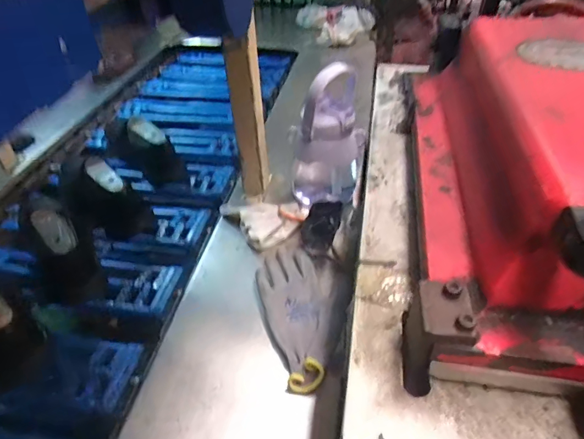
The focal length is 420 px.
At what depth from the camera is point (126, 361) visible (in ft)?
1.766

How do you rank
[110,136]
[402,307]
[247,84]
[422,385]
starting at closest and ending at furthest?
[422,385] → [402,307] → [247,84] → [110,136]

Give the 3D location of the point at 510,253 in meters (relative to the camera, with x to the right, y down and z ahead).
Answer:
(0.156, 0.024, 0.300)

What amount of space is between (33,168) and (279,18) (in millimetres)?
1234

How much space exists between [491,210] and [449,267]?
0.060 meters

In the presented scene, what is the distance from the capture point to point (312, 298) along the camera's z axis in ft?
1.843

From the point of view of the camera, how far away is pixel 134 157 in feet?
2.807

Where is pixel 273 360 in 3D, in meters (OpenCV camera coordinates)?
(-0.022, 0.169, 0.503)

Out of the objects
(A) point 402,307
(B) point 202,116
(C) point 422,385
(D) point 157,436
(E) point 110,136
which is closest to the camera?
(C) point 422,385

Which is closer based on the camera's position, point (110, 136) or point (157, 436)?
point (157, 436)

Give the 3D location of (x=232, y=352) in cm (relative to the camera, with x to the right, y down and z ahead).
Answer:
(-7.3, 16.1, 51.0)

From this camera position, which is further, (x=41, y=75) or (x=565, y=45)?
(x=565, y=45)

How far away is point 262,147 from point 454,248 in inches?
16.24

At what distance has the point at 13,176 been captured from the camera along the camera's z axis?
855mm

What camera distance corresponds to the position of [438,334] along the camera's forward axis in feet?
0.934

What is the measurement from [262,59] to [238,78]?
893 mm

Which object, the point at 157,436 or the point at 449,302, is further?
the point at 157,436

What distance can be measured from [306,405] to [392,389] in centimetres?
16.9

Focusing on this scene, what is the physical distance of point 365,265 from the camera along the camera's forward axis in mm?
406

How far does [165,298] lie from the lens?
614 mm

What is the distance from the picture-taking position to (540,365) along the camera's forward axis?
0.281 m

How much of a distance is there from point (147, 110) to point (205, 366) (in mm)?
797

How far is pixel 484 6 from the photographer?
3.777 ft
